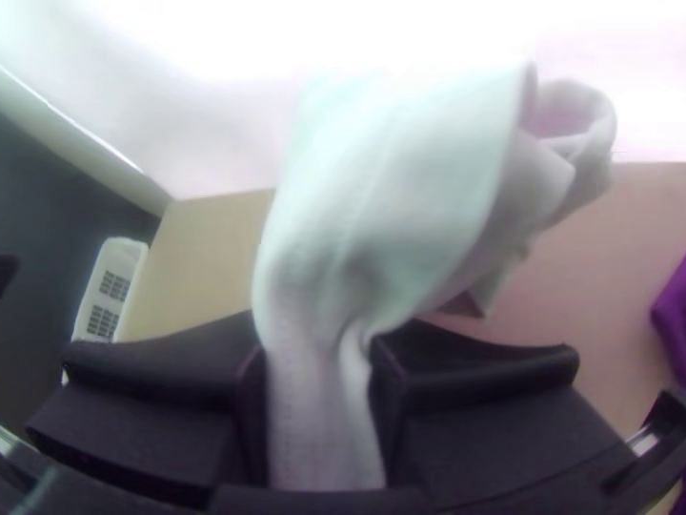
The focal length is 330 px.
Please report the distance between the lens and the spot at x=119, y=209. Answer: 135.7 cm.
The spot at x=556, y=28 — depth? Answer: 22.9 cm.
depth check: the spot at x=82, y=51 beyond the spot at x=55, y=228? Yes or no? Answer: No.
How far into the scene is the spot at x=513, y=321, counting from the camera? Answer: 25.8 cm.
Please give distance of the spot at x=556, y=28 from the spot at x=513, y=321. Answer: 30.9 cm.
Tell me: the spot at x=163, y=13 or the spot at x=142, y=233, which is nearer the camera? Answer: The spot at x=163, y=13.
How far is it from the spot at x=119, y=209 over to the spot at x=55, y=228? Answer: 36.7 cm.
